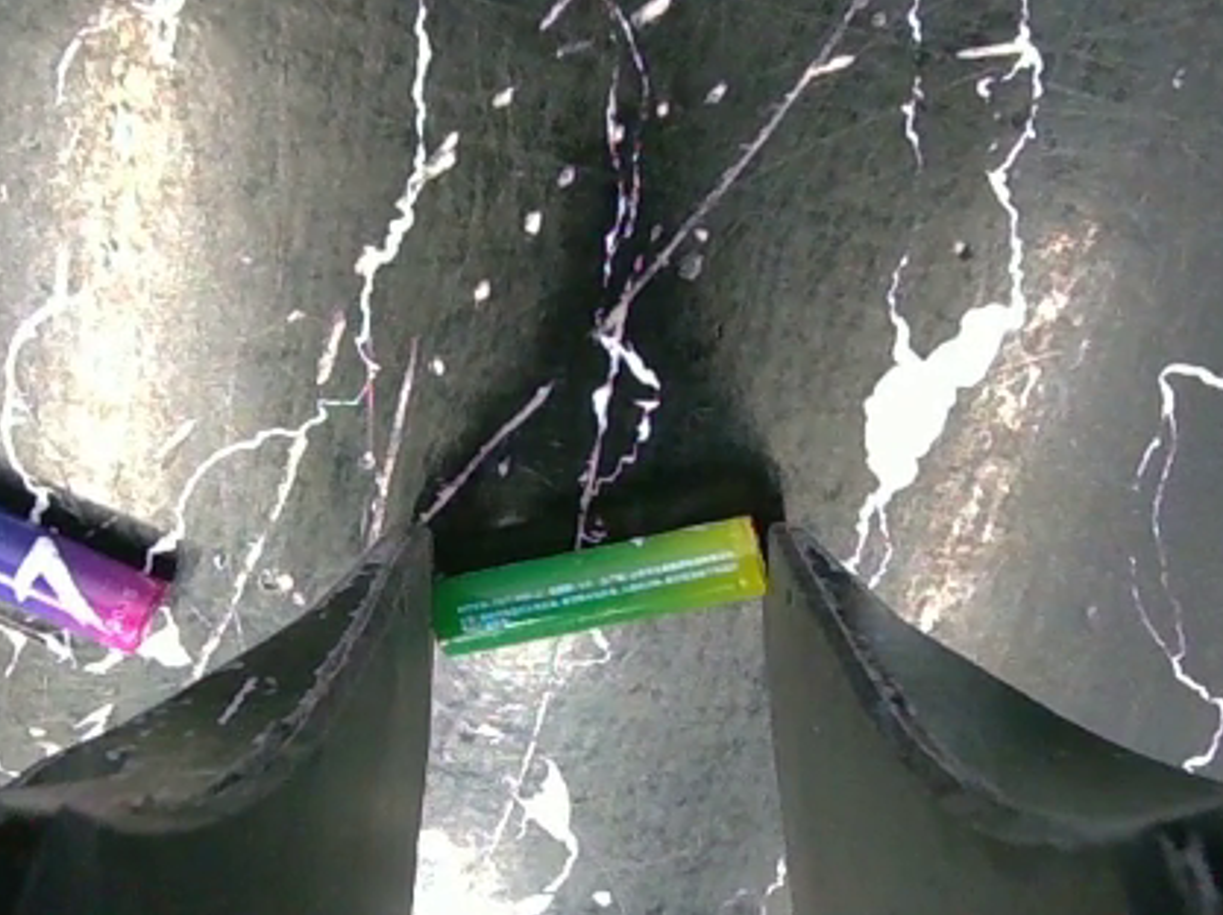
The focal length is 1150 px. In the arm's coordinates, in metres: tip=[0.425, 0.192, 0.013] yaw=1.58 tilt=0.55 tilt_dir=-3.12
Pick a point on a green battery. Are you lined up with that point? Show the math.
Green battery: pixel (711, 564)
Going straight down, the gripper lands at: (607, 557)
Error right in the image: about 0.013 m
Error up in the image: about 0.000 m
Image right, in the arm's axes = (cos(yaw), sin(yaw)) = (cos(1.58), sin(1.58)) = (-0.009, 1.000)
Image up, in the arm's axes = (-sin(yaw), cos(yaw)) = (-1.000, -0.009)
Move = error right * image right + error up * image up = 0.013 * (-0.009, 1.000) + 0.000 * (-1.000, -0.009) = (0.000, 0.013) m
New position = tip + move = (0.425, 0.192) + (0.000, 0.013) = (0.425, 0.205) m
Distance to move = sqrt(0.000^2 + 0.013^2) = 0.013 m
Lined up (within 0.02 m)? 0.013 < 0.02, so yes
